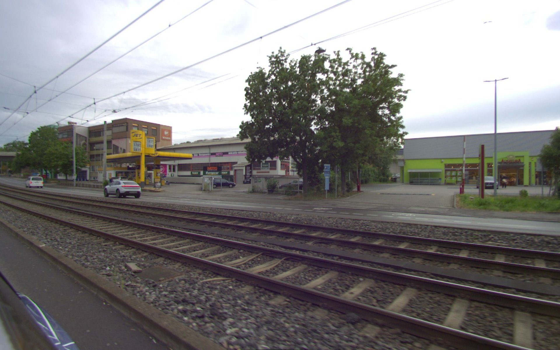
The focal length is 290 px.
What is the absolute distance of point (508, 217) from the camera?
13.0 metres

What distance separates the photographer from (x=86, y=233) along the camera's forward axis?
9400 millimetres

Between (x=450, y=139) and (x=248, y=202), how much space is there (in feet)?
127

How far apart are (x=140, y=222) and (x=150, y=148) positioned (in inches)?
1309

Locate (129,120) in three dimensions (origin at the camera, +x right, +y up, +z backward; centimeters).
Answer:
(-3825, 1359, -7588)

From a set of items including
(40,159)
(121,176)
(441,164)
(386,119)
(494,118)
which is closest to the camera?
(494,118)

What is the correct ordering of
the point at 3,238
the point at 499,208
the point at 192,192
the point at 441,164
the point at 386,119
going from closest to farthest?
1. the point at 3,238
2. the point at 499,208
3. the point at 386,119
4. the point at 192,192
5. the point at 441,164

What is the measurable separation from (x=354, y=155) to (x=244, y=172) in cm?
4328

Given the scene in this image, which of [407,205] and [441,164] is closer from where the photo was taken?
[407,205]

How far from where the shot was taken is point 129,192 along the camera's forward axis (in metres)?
25.5

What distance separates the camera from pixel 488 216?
1332 cm

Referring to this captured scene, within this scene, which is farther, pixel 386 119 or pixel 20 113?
pixel 386 119

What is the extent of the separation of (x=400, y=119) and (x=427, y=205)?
6.93 m

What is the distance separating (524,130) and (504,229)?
146 ft

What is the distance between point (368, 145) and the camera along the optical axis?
21.7m

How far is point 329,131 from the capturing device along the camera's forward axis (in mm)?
21922

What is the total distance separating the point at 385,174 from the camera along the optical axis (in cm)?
6819

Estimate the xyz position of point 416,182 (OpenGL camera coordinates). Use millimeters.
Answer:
(23350, -1345, -48351)

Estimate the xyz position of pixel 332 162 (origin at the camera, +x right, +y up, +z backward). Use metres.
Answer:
(5.06, 1.03, -25.92)

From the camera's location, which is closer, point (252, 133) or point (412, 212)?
point (412, 212)

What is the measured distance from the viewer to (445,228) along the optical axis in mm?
8274

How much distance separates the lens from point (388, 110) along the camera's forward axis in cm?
2281

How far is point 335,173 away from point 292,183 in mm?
9626
